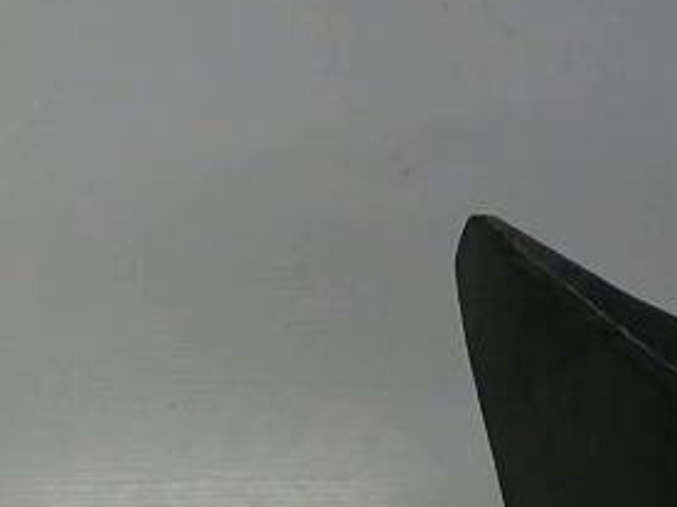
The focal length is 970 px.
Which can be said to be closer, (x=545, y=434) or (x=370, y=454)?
(x=545, y=434)

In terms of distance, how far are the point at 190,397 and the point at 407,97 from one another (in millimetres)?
187

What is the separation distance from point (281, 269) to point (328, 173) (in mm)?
56

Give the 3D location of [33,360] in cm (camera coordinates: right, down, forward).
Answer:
(-16.2, 5.7, 50.9)

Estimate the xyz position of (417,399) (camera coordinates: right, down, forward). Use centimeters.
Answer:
(3.3, 6.4, 45.1)

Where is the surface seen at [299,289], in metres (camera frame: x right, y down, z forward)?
(-0.020, 0.017, 0.484)

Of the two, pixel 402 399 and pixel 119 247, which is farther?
pixel 119 247

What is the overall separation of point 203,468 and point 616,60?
0.915 feet

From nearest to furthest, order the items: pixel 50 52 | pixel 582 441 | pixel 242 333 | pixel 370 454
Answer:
1. pixel 582 441
2. pixel 370 454
3. pixel 242 333
4. pixel 50 52

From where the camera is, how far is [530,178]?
47.3 centimetres

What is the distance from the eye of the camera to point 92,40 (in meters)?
0.578

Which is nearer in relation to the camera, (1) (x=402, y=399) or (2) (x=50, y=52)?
(1) (x=402, y=399)

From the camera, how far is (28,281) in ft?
1.731

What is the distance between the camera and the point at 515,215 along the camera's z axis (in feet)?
1.537

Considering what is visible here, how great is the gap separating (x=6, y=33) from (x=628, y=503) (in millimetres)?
583

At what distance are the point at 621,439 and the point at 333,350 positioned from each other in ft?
1.224

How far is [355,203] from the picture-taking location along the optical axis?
492mm

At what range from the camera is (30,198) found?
0.548m

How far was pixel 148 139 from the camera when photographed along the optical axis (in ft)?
1.774

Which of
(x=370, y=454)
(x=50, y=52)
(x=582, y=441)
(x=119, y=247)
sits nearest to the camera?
(x=582, y=441)

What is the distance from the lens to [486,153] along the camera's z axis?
0.483 metres

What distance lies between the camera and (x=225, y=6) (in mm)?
560

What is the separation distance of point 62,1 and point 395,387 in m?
0.332
